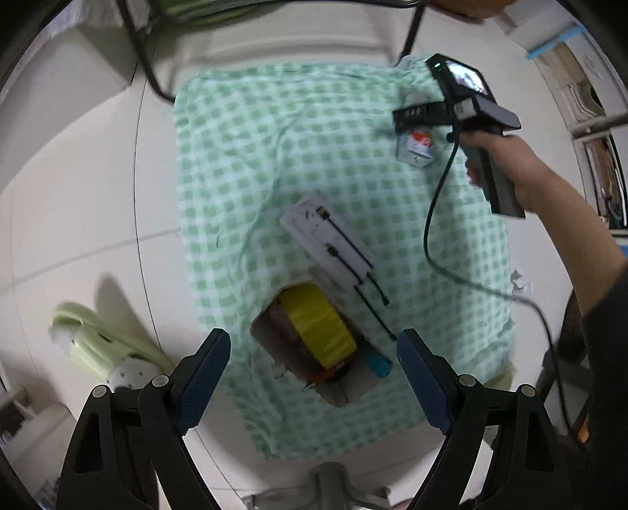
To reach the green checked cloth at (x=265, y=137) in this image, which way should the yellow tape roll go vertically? up
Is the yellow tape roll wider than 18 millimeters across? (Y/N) Y
